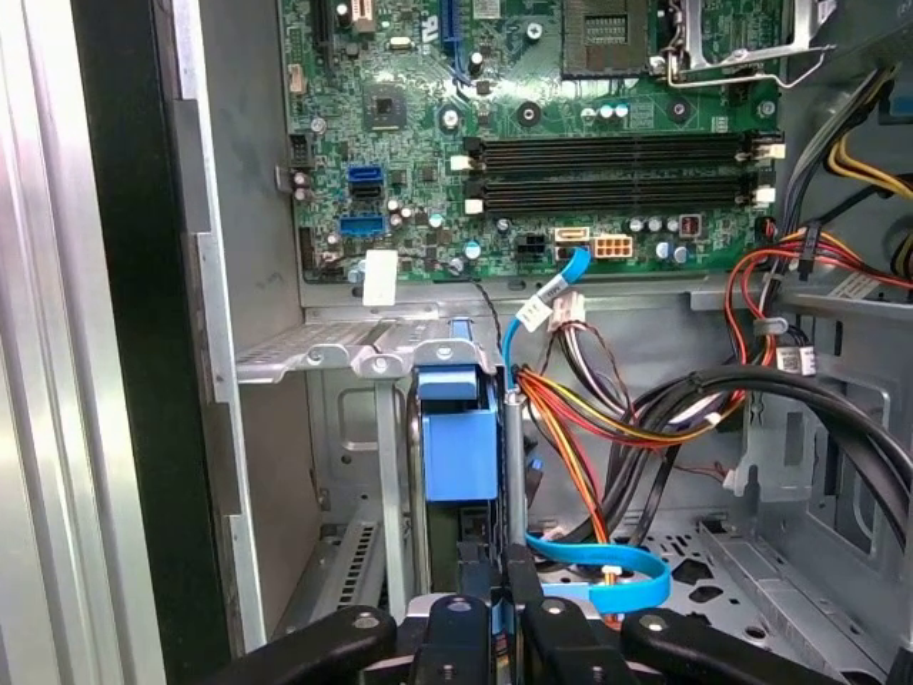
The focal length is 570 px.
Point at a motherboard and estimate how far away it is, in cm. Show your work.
Position in the image: (480, 139)
Edge pixels: (289, 141), (776, 131)
Size in the image = sqrt((776 - 289)**2 + (141 - 131)**2) = 487 px
True size ~ 23.9 cm
Distance from the camera = focal length * true size / size in the image = 570 * 23.9 / 487 = 28.0 cm
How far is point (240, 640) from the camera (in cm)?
16.0
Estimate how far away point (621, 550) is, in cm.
18.9
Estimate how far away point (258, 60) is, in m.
0.253
